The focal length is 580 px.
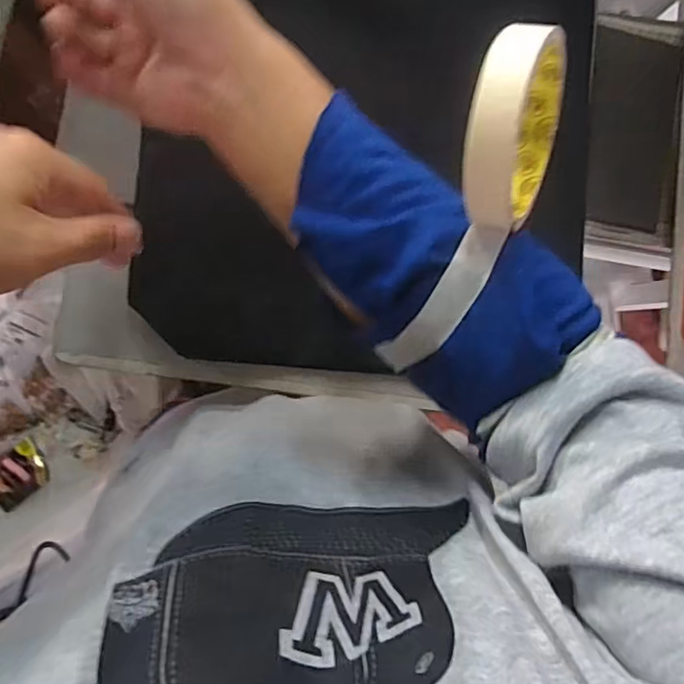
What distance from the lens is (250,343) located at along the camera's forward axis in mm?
505

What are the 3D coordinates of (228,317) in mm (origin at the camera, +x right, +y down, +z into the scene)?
(-98, -25, 501)

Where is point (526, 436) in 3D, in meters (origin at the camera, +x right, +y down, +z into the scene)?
(0.077, 0.038, 0.249)

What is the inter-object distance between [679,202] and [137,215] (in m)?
0.510

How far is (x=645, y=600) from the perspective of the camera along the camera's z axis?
19.9cm

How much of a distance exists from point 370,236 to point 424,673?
17.0 cm

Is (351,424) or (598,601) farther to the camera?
(351,424)

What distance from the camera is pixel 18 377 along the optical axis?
38.50 inches

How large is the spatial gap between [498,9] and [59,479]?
0.929 metres

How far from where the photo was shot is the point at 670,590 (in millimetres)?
195

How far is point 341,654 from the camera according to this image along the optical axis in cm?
23.1

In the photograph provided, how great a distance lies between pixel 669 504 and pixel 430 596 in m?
0.094

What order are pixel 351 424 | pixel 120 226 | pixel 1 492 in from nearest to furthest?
pixel 120 226, pixel 351 424, pixel 1 492

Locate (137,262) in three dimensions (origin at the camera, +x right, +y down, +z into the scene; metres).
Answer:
(-0.169, -0.069, 0.472)

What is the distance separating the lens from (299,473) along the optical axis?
0.341m

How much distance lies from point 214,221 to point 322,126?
0.239 meters

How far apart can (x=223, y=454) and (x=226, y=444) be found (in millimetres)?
17

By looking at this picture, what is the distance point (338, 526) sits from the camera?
299 millimetres

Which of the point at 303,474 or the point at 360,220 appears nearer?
the point at 360,220

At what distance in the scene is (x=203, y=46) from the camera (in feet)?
0.845

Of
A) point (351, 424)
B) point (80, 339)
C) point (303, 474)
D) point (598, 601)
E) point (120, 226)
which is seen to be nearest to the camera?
point (598, 601)

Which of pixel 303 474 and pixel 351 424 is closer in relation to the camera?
pixel 303 474

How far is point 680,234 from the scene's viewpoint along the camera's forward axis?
21.54 inches
